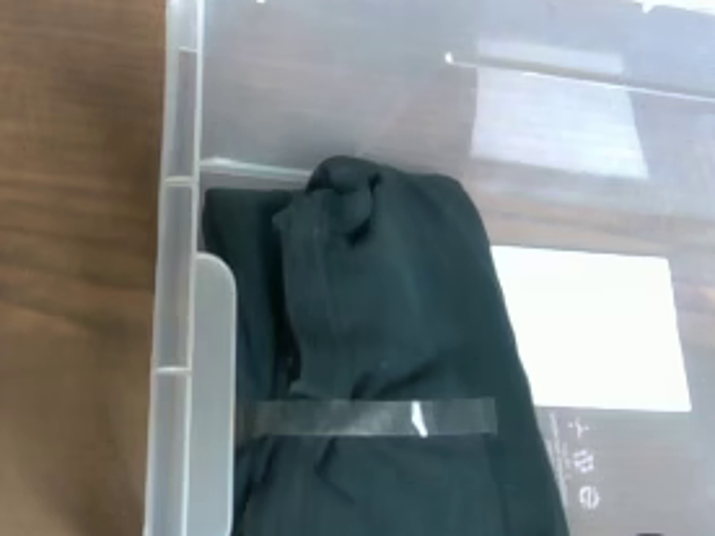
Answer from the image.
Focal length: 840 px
The camera is separated from the spot at <651, 221> by 17 inches.
In this image, the depth of the spot at <262, 198> is roughly 13 inches.
The range from the camera to the spot at <325, 420> is 12 inches.
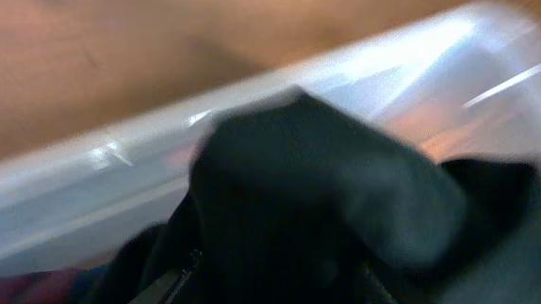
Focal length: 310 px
The camera is separated from the spot at <442, 107> by 11 inches.
In this image, the depth of the spot at <402, 42> is roughly 12 inches.
The range from the camera to the spot at <247, 119> is 4 inches.
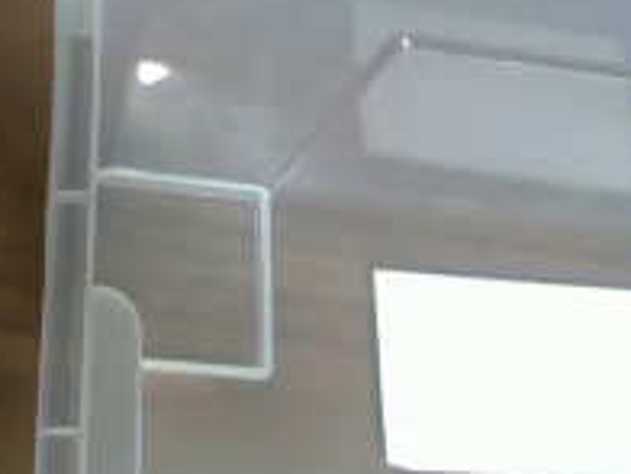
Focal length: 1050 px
The camera is separated from the spot at <317, 85> by 13 inches.
In this image, the depth of the spot at <181, 249> is roughly 14 inches.
The range from the camera to the spot at <27, 24> is 15 inches.
